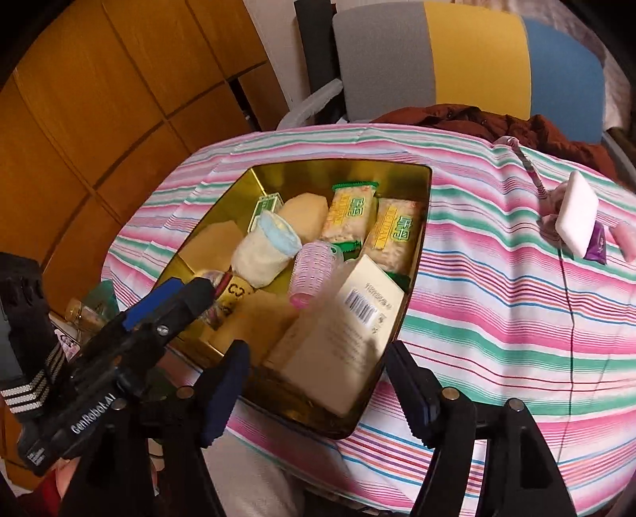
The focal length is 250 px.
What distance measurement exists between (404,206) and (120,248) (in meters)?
0.656

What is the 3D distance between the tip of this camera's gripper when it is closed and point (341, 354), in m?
0.016

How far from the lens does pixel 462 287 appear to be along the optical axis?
194 mm

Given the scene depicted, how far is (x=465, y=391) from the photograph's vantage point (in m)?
0.150

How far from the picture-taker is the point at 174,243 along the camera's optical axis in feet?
1.272

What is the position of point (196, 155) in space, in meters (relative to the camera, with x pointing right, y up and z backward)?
(-0.384, 0.393, -0.641)

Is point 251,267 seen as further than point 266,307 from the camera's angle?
Yes

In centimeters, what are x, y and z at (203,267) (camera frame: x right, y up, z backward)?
(-13.3, 1.4, -26.7)

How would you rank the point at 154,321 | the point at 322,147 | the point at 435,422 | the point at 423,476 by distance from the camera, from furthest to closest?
the point at 322,147 → the point at 423,476 → the point at 154,321 → the point at 435,422

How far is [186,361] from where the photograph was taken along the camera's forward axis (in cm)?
24.7

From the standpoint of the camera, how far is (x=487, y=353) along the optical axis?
16.2cm

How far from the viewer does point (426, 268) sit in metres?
0.223

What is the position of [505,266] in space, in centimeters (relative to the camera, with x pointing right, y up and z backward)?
(19.7, 1.3, -20.0)

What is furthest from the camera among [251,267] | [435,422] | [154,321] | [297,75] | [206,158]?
[297,75]

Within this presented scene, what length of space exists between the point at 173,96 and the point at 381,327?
1.039 m

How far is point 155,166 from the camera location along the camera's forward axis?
2.212 ft

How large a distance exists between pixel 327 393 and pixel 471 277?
0.167 metres

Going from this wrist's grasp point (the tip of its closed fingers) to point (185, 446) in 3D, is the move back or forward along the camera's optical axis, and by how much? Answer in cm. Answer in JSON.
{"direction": "back", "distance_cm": 7.8}

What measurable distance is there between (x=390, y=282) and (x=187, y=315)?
0.128m

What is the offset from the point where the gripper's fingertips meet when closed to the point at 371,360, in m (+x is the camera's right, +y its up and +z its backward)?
(0.031, -0.012, -0.009)

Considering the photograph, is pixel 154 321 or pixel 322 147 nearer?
pixel 154 321

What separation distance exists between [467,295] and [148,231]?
0.605 m

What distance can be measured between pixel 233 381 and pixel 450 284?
197 mm

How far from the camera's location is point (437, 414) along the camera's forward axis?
67 millimetres

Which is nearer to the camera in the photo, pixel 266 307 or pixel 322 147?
pixel 266 307

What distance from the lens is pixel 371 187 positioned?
0.922ft

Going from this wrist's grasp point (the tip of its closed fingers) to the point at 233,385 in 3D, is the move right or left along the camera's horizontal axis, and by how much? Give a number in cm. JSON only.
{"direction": "left", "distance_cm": 3.5}
